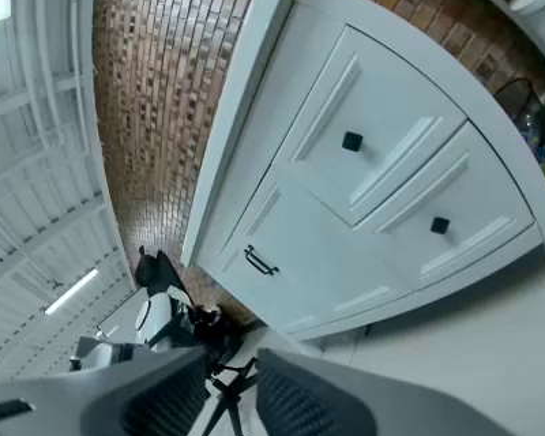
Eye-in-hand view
3D dist point <61, 177> to point <241, 378>: 232.4 cm
point <61, 235> to point <296, 416> straight line: 287.7 cm
camera-to-point <61, 235> distance: 163.3 cm
point <160, 161> depth (from camera): 119.6 cm
lens-to-point <241, 120> distance: 39.4 cm
point <61, 177> or point <356, 288> farther away: Point <61, 177>
depth of point <296, 416>: 6.6 cm
